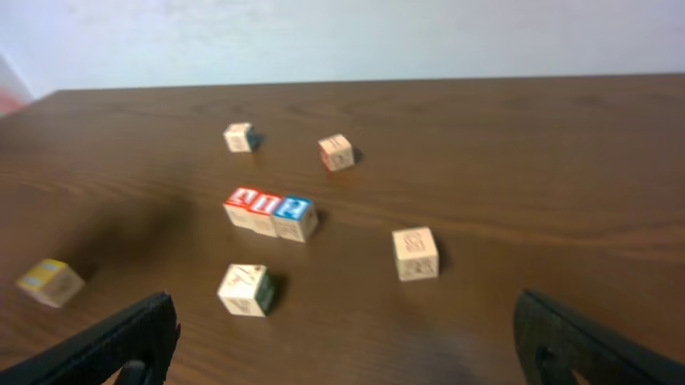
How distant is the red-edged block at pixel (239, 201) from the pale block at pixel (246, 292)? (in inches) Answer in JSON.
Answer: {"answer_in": 4.5}
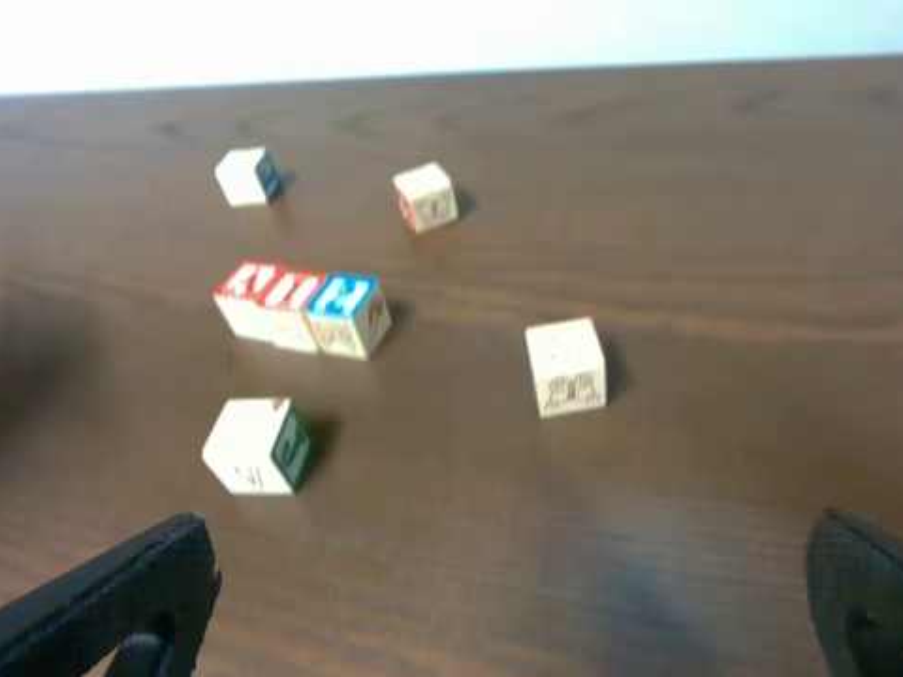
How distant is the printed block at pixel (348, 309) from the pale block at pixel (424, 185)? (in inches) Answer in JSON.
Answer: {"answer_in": 4.6}
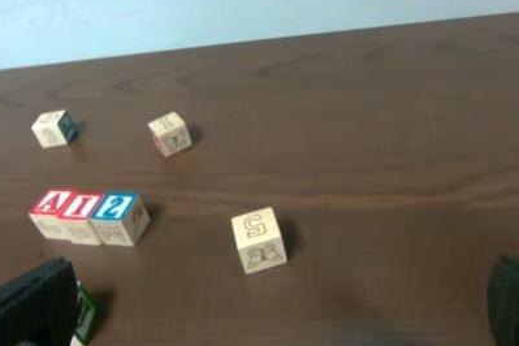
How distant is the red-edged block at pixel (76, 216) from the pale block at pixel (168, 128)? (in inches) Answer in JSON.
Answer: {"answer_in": 4.8}
